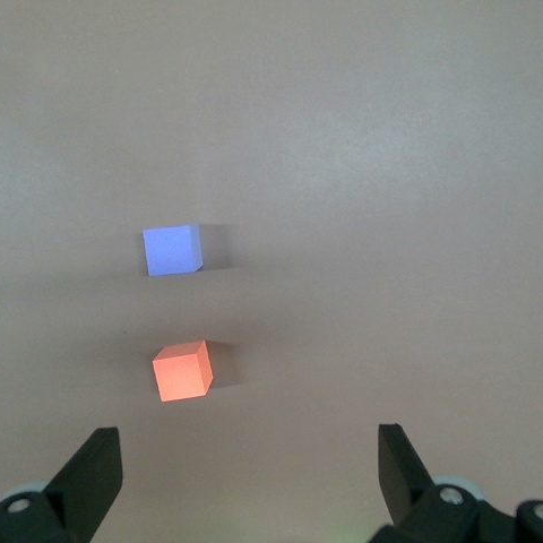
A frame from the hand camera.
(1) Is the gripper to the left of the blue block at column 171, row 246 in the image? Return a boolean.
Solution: false
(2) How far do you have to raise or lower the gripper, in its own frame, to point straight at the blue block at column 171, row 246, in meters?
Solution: 0.048 meters up
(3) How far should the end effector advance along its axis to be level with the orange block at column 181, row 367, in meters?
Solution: 0.418 meters
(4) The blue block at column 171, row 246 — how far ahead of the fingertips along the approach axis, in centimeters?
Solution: 40.7 centimeters
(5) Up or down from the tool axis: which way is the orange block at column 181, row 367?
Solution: down
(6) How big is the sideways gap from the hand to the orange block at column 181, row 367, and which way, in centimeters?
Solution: 11.7 centimeters to the left
